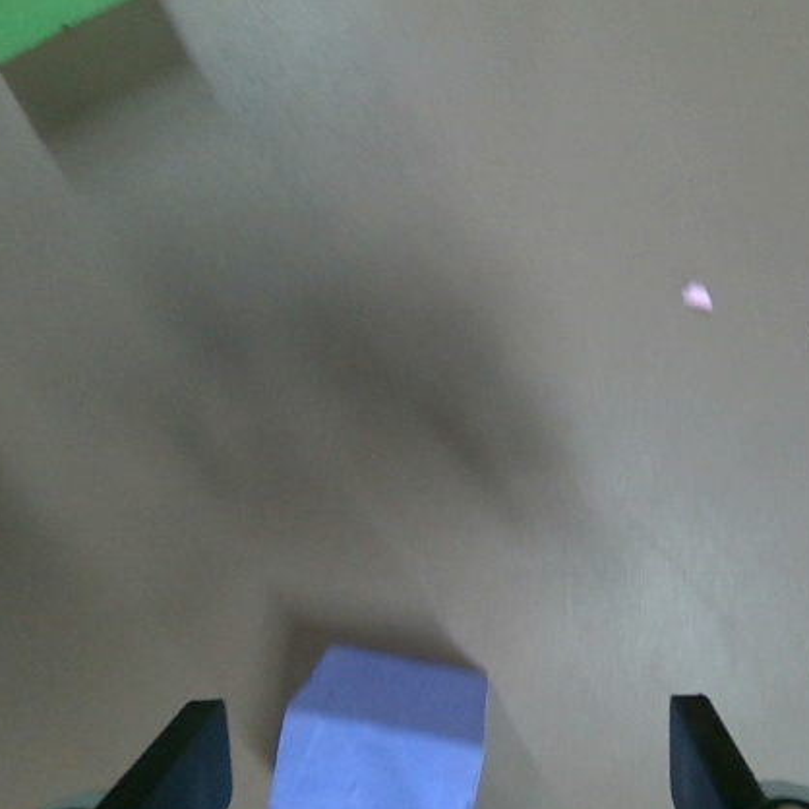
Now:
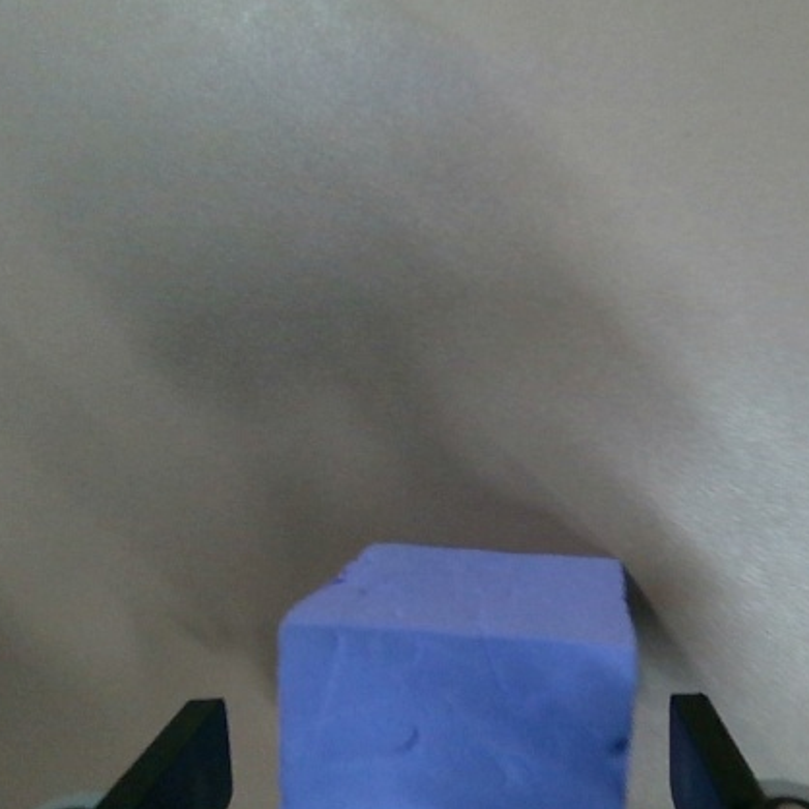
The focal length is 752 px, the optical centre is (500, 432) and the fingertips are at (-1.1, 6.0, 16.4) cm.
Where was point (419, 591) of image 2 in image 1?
[365, 692]
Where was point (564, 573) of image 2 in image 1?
[451, 685]
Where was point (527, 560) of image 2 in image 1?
[430, 672]
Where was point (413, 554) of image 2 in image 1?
[359, 657]
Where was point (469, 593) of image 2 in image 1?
[394, 697]
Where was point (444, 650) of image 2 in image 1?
[378, 733]
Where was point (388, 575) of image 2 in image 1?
[345, 677]
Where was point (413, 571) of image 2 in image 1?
[360, 675]
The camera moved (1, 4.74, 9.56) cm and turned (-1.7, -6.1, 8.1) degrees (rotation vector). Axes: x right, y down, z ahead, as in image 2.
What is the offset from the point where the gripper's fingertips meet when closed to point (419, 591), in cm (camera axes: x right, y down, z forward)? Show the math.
Match in image 1: (365, 692)
Lens distortion: small
Corrected for the turn = (365, 692) rotated by (1.7, 6.1, -8.1) degrees = (483, 675)
Shift in y = 675 - 591 = 84 px
Pixels from centre = 675 - 432 = 243 px
Depth = (focal length * move down - pixels from centre * move ahead) / shift = (752 * 4.74 - 243 * 9.56) / 84 = (3564.48 - 2323.08) / 84 = 1241.4 / 84 = 14.8 cm
Right of the camera = (x - centre x) * depth / focal length = (419 - 500) * 14.8 / 752 = -1.6 cm
Down from the camera = (y - centre y) * depth / focal length = (591 - 432) * 14.8 / 752 = 3.1 cm
Offset = (right, down, depth) - fingertips = (-1.6, 3.1, 14.8) - (-1.1, 6.0, 16.4) = (-0.5, -2.9, -1.6) cm
Is that point where the fingertips would close? no
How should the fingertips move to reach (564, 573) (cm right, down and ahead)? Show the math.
Match in image 1: (451, 685)
Lens distortion: small
Corrected for the turn = (451, 685) rotated by (1.7, 6.1, -8.1) degrees = (565, 659)
Shift in y = 659 - 573 = 86 px
Pixels from centre = 659 - 432 = 227 px
Depth = (focal length * move down - pixels from centre * move ahead) / shift = (752 * 4.74 - 227 * 9.56) / 86 = (3564.48 - 2170.12) / 86 = 1394.36 / 86 = 16.2 cm
Right of the camera = (x - centre x) * depth / focal length = (564 - 500) * 16.2 / 752 = 1.4 cm
Down from the camera = (y - centre y) * depth / focal length = (573 - 432) * 16.2 / 752 = 3.0 cm
Offset = (right, down, depth) - fingertips = (1.4, 3.0, 16.2) - (-1.1, 6.0, 16.4) = (2.5, -3.0, -0.2) cm
Is that point where the fingertips would close? no
